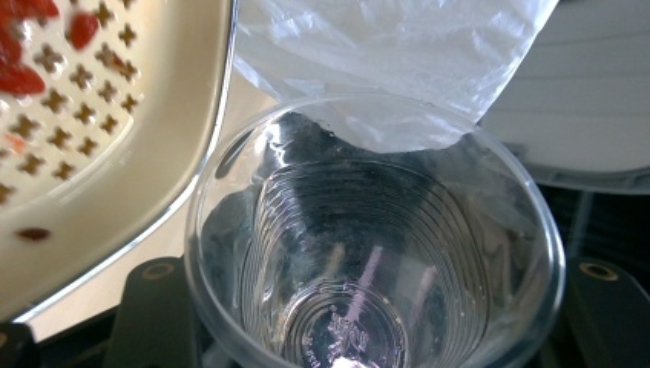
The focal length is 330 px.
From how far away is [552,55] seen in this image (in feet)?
0.947

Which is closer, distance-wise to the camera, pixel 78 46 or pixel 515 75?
pixel 78 46

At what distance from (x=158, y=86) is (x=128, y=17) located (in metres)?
0.027

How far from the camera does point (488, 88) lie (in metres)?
0.166

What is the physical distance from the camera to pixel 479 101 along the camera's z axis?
175 mm

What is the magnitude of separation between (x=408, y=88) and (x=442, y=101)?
2.0 cm

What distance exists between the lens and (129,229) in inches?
4.68

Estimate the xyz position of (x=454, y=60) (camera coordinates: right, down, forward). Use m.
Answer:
(0.063, -0.060, 0.161)

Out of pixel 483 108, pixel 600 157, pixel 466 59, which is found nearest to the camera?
pixel 466 59

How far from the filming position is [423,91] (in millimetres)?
180

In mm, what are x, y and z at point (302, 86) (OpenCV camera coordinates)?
(-15, -65, 223)

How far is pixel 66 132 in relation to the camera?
0.109 metres

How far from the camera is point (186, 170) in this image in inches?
5.44

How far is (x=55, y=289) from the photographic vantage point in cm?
9.6

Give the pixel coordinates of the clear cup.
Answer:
(376, 259)

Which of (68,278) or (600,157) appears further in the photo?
(600,157)

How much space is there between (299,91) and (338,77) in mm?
44

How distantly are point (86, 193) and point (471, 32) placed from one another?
0.171 metres
